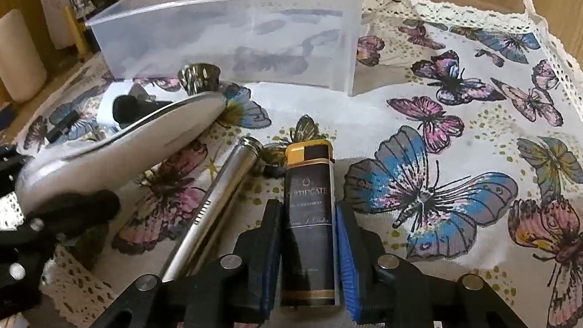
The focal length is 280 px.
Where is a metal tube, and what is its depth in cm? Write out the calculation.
Position in the image: (214, 213)
Opposite edges: (200, 205), (225, 219)
Span in pixels = √((225 - 200)² + (219 - 205)²) = 29 px
Actual span ≈ 1.4 cm
Distance from the camera = focal length × actual span / span in pixels = 280 × 1.4 / 29 = 13.5 cm
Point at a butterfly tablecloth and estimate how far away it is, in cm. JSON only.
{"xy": [471, 181], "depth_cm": 12.9}
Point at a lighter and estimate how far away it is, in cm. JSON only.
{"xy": [311, 226], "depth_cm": 10.8}
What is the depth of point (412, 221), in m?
0.12
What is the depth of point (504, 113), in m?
0.17
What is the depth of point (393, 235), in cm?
12.1
